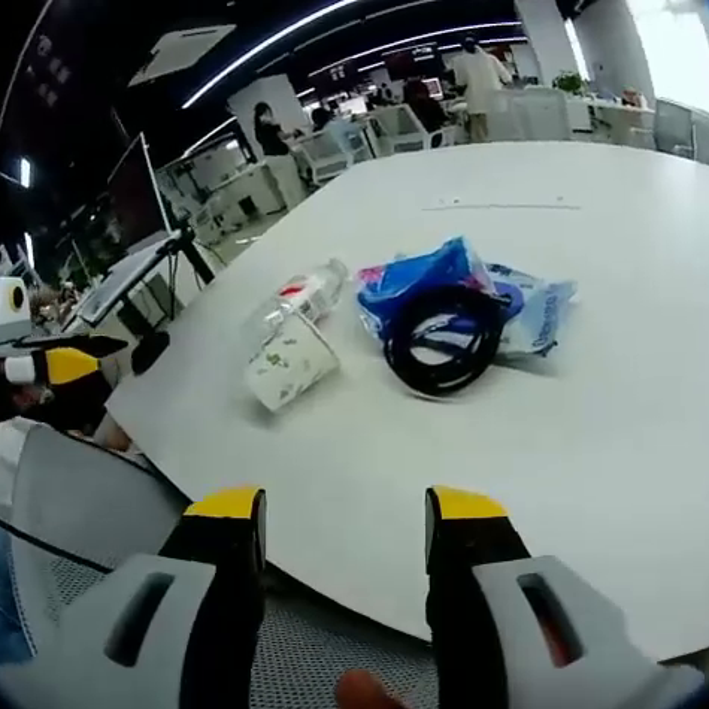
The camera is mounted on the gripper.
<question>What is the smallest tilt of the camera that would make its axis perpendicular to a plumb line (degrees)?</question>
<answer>41 degrees</answer>
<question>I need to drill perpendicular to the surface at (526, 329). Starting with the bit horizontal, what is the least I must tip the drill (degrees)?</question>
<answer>74 degrees</answer>
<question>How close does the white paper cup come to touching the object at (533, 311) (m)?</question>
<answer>0.04 m</answer>
